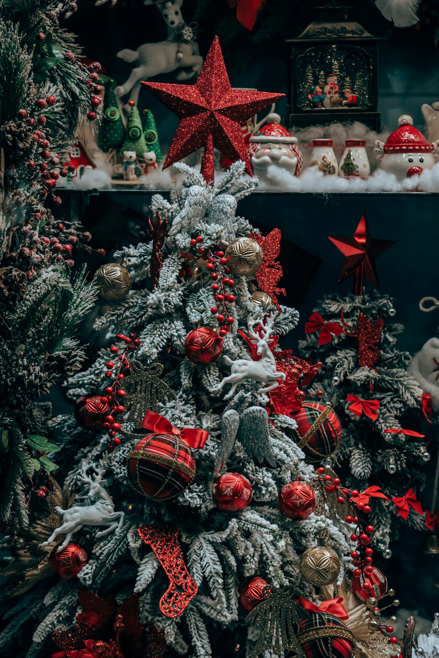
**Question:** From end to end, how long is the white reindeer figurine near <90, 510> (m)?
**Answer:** Best guess, 0.16 m.

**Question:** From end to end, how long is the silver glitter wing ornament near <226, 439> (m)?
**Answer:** Best guess, 0.10 m.

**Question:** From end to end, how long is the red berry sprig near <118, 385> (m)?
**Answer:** Best guess, 0.18 m.

